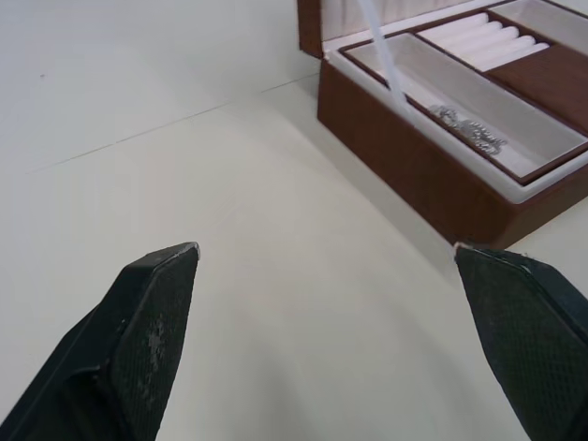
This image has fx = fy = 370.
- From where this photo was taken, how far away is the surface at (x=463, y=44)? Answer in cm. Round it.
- I'd estimate 27 cm.
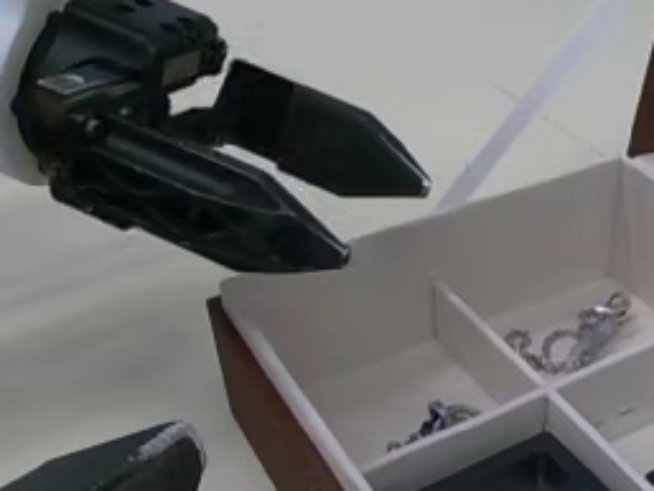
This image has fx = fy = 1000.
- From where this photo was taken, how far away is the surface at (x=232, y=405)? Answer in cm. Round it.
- I'd estimate 35 cm.
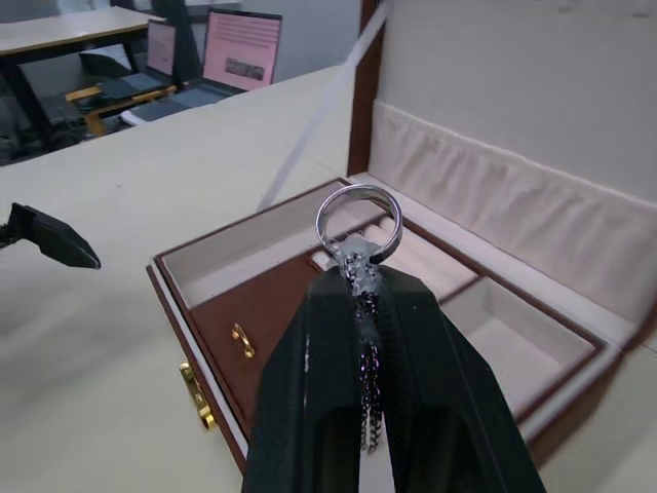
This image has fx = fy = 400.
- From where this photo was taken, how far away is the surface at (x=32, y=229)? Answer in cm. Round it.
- I'd estimate 25 cm.
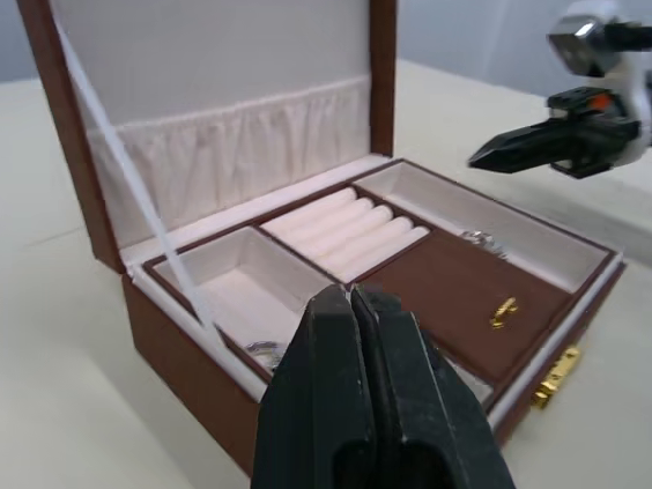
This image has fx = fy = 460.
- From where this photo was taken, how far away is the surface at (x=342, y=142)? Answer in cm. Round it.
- I'd estimate 33 cm.
